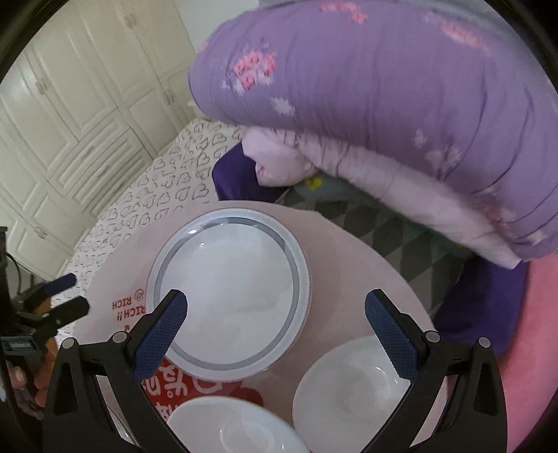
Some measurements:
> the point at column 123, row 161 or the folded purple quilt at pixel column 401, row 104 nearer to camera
The folded purple quilt at pixel column 401, row 104
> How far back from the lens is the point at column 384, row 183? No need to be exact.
41 cm
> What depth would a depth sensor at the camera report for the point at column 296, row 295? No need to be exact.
19 cm
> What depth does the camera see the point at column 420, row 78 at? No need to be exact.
17 cm
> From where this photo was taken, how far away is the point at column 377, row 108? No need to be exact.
23 cm
